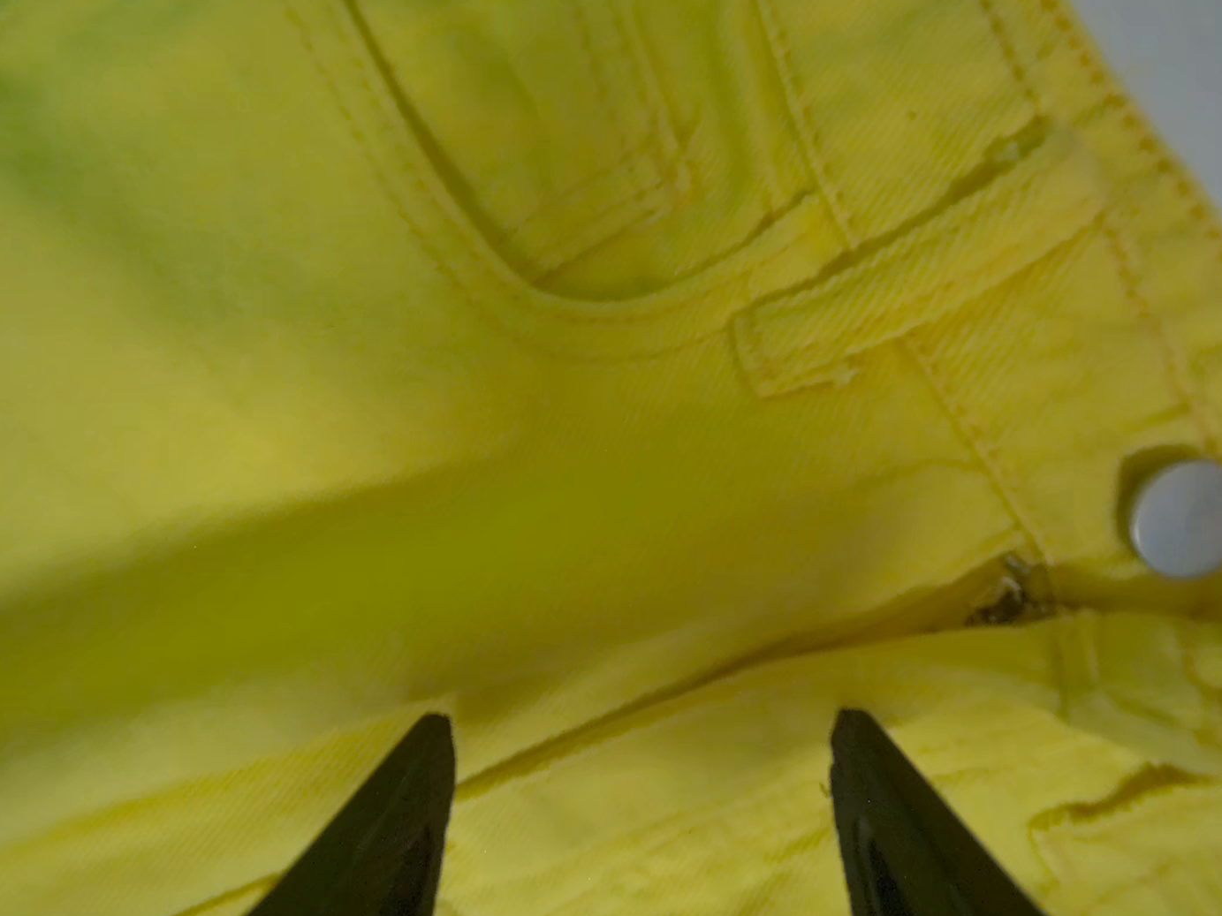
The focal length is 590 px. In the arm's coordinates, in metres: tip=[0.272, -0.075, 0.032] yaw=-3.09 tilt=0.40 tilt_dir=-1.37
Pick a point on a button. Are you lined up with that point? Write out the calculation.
Button: pixel (1189, 506)
Spot straight below the gripper: (633, 701)
Offset right in the picture ~ 0.093 m
Offset up in the picture ~ 0.035 m
Picture right, in the arm's axes = (cos(yaw), sin(yaw)) = (cos(-3.09), sin(-3.09)) = (-0.999, -0.052)
Picture up, in the arm's axes = (-sin(yaw), cos(yaw)) = (0.052, -0.999)
Move = offset right * picture right + offset up * picture up = 0.093 * (-0.999, -0.052) + 0.035 * (0.052, -0.999) = (-0.091, -0.040) m
Target = tip + move = (0.272, -0.075) + (-0.091, -0.040) = (0.181, -0.115) m
Distance to move = sqrt((-0.091)**2 + (-0.040)**2) = 0.099 m
Lined up (within 0.02 m)? 0.099 >= 0.02, so no
